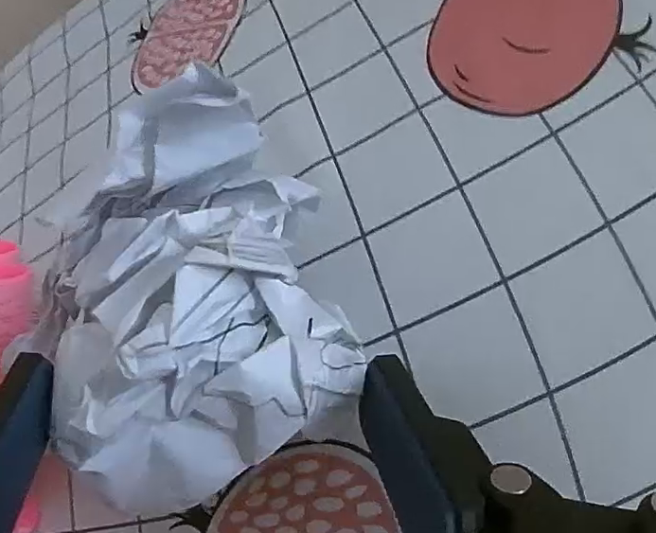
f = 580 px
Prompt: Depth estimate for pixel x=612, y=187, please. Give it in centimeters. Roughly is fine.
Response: I'd say 13 cm.

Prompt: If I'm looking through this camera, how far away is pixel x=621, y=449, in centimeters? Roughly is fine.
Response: Looks like 11 cm.

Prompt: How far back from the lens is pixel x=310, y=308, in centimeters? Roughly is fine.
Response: Around 11 cm.

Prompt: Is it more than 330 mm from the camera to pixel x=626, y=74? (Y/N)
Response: N

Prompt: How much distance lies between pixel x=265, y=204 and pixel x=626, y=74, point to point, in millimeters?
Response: roughly 105 mm

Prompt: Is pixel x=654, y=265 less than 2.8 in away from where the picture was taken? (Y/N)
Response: N

